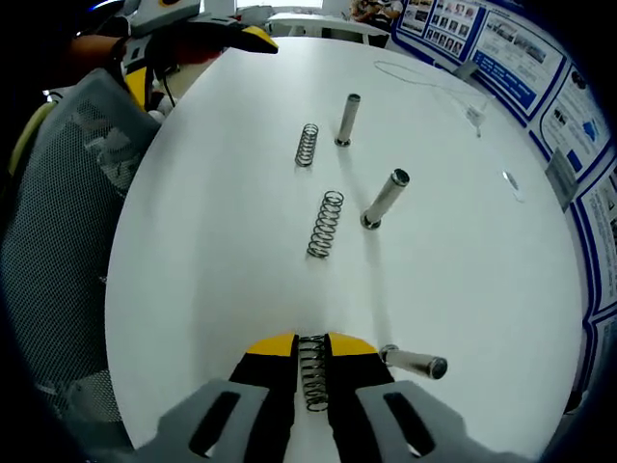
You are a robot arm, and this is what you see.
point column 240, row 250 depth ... 139 millimeters
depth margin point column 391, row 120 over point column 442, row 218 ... 58 millimeters
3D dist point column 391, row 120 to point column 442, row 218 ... 154 millimeters
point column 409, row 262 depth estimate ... 147 millimeters
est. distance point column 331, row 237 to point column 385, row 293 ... 57 millimeters
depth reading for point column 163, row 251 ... 131 millimeters
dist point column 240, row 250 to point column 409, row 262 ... 129 millimeters
